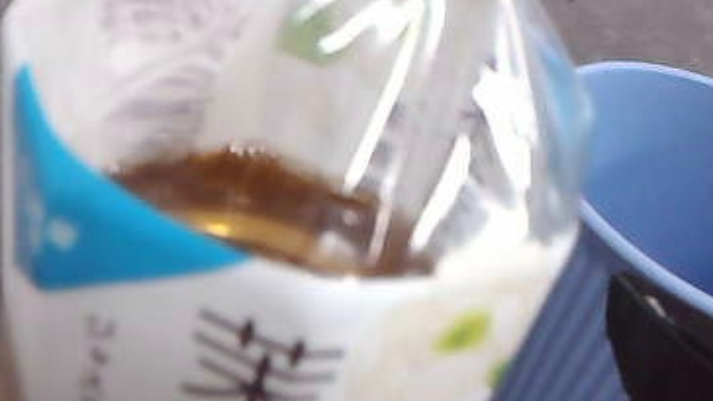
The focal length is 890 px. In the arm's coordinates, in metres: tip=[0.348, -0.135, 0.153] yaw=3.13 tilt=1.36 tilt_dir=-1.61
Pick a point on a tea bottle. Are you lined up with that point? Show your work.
Tea bottle: pixel (288, 208)
Spot straight below the gripper: (288, 305)
Gap right in the image ≈ -0.005 m
Gap up in the image ≈ -0.020 m, after correcting for the viewing angle (in raw pixels, the point is above the landing spot)
Image right, in the arm's axes = (cos(yaw), sin(yaw)) = (cos(3.13), sin(3.13)) = (-1.000, 0.012)
Image up, in the arm's axes = (-sin(yaw), cos(yaw)) = (-0.012, -1.000)
Move = gap right · image right + gap up · image up = -0.005 · (-1.000, 0.012) + (-0.020) · (-0.012, -1.000) = (0.005, 0.020) m
Goal = tip + move = (0.348, -0.135) + (0.005, 0.020) = (0.353, -0.115) m
Length of the move = √(0.005² + 0.020²) = 0.021 m
Lined up (within 0.02 m)? 0.021 ≥ 0.02, so no
